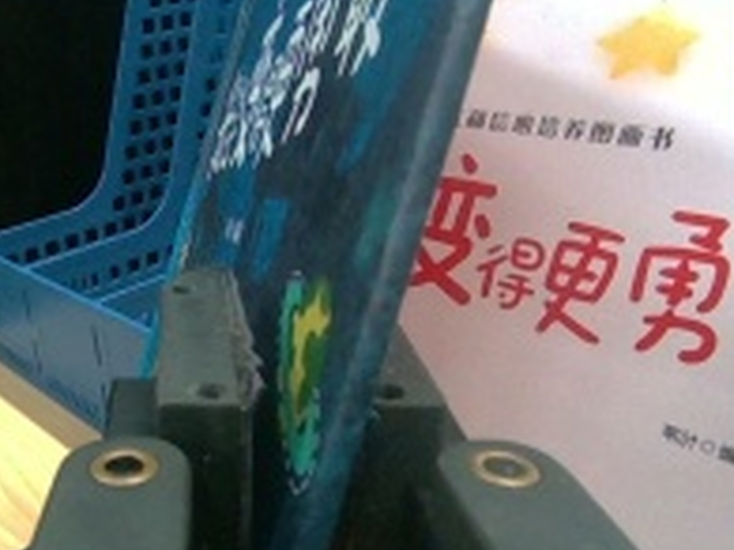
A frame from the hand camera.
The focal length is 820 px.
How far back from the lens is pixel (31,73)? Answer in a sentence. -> Pixel (31,73) appears at a camera distance of 122.4 centimeters.
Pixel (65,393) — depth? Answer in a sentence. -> Pixel (65,393) has a depth from the camera of 48.1 centimeters.
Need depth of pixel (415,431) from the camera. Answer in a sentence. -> The camera sees pixel (415,431) at a depth of 7.9 centimeters.
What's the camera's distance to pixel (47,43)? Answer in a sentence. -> The z-distance from the camera to pixel (47,43) is 123.2 centimeters.
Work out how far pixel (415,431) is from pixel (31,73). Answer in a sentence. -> Pixel (415,431) and pixel (31,73) are 130.6 centimeters apart.
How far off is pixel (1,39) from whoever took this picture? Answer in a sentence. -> From where the picture was taken, pixel (1,39) is about 117.4 centimeters away.
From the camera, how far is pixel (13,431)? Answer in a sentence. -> Measured from the camera, pixel (13,431) is 46.5 centimeters away.
